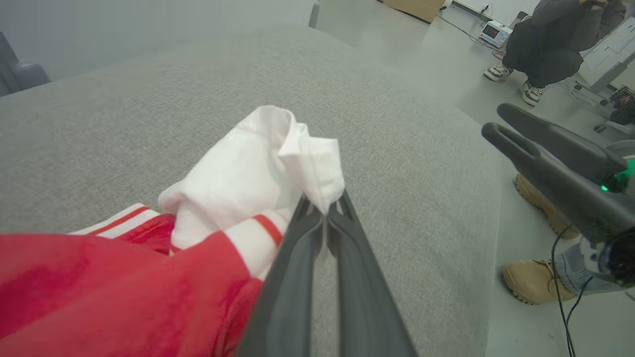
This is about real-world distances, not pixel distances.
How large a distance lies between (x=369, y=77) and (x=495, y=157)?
0.24 metres

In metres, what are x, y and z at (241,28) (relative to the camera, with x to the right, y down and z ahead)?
(-0.236, -0.444, 0.748)

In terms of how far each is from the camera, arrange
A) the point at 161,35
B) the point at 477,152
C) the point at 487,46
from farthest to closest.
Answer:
the point at 487,46 → the point at 161,35 → the point at 477,152

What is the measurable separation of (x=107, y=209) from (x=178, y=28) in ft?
2.03

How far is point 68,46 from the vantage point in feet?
1.44

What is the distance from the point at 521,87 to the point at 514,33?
16.59 inches

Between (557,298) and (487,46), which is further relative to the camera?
(487,46)

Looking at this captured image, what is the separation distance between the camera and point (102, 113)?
0.21 meters

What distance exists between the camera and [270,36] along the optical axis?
407 mm

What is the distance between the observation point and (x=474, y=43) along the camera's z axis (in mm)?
2296

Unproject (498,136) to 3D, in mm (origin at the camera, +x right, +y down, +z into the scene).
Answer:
(104, -20, 137)

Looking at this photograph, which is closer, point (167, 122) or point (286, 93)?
point (167, 122)

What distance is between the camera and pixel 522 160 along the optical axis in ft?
0.43

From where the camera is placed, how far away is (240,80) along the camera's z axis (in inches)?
11.62

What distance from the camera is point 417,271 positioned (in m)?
0.20

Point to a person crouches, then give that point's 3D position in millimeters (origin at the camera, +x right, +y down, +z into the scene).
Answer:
[550, 45], at (1480, -795, 1461)

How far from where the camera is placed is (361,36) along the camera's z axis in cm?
170.0

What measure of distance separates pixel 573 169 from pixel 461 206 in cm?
12.8

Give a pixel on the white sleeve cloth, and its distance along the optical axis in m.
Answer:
[257,168], 0.131 m
